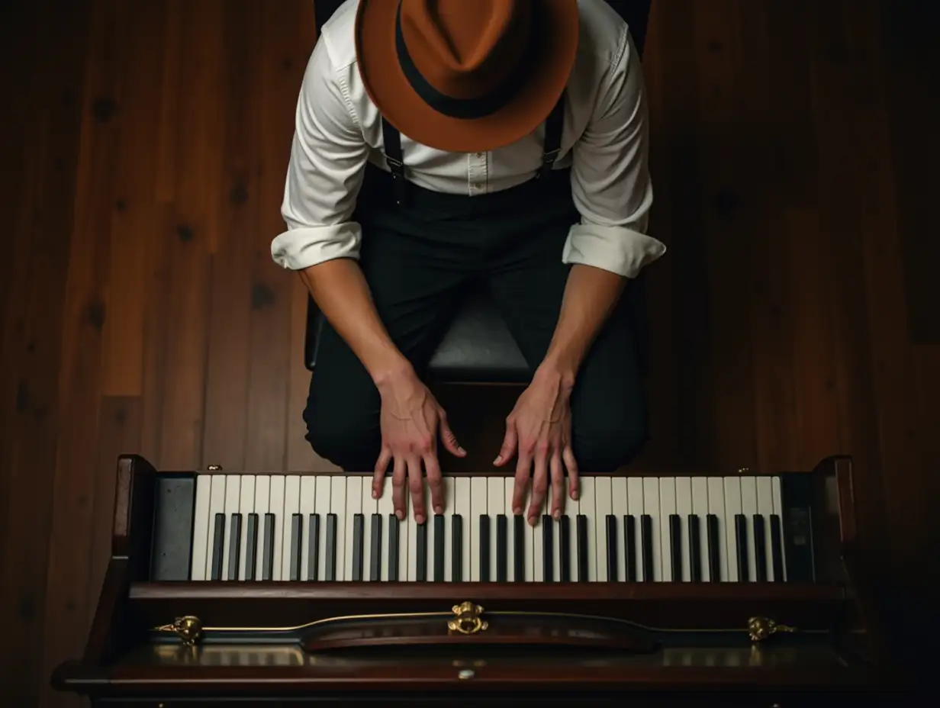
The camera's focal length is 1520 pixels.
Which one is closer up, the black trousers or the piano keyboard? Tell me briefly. The piano keyboard is closer to the camera.
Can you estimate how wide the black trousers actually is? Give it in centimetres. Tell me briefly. Approximately 45 centimetres.
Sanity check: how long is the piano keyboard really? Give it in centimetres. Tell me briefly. My estimate is 84 centimetres.
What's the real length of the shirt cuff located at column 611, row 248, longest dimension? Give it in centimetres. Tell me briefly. close to 15 centimetres
